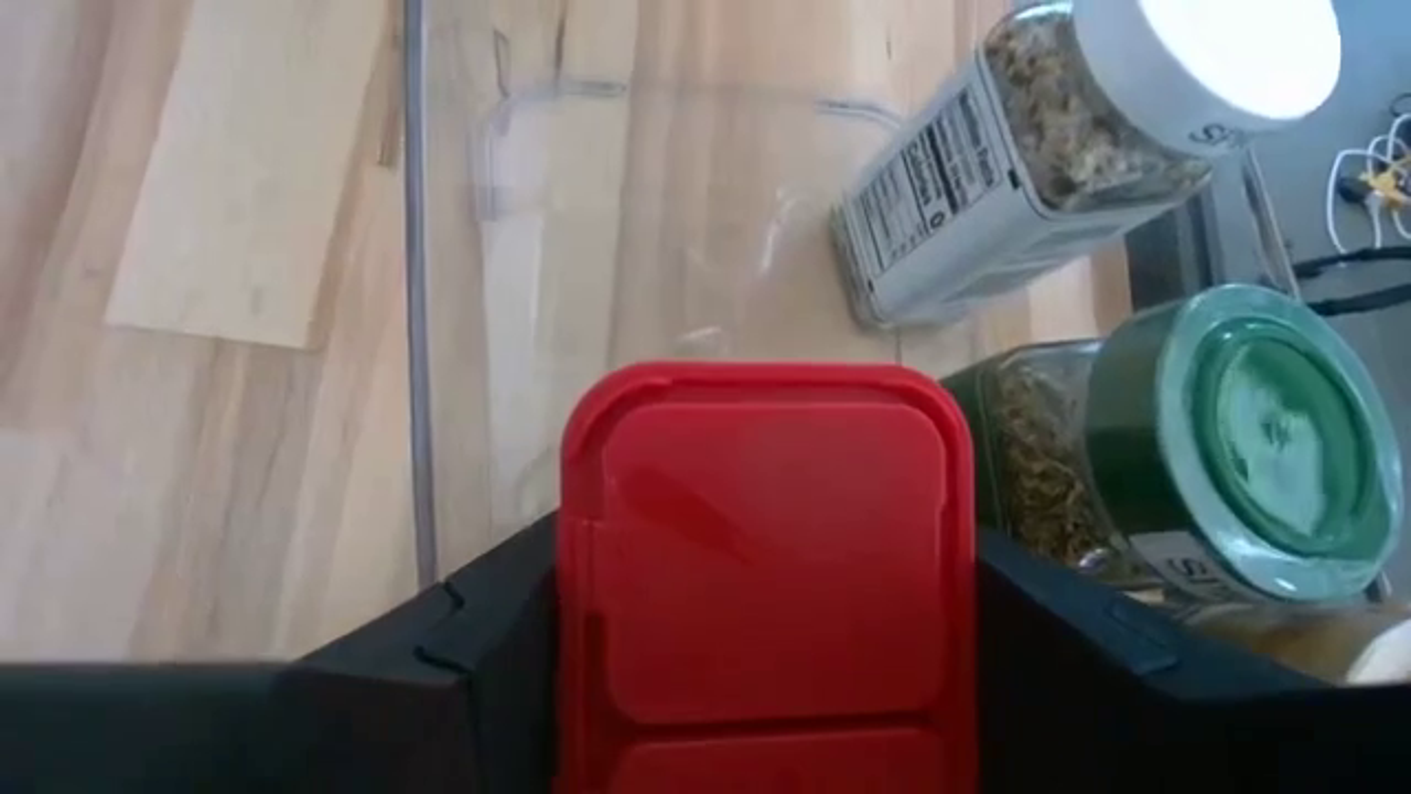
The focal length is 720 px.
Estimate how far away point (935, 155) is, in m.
0.16
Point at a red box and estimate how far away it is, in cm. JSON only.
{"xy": [766, 517], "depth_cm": 7.2}
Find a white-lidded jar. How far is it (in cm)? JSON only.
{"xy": [1110, 91], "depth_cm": 12.4}
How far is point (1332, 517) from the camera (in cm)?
9.6
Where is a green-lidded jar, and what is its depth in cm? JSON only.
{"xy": [1187, 459], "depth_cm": 9.8}
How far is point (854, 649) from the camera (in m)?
0.07
